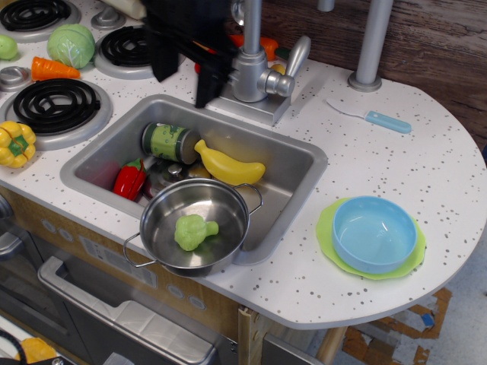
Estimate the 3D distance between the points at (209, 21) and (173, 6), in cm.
3.0
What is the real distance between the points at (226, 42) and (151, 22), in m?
0.073
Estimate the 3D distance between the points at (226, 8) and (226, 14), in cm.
0.6
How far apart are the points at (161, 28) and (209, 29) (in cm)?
4.7
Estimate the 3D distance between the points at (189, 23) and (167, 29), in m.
0.046
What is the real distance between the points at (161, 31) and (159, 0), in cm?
2.5
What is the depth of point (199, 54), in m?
0.379
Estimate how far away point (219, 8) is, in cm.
36.5
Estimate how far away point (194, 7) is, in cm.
34.2
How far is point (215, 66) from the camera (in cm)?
36.6
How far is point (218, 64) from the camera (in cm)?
36.8
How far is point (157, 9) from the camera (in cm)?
37.8
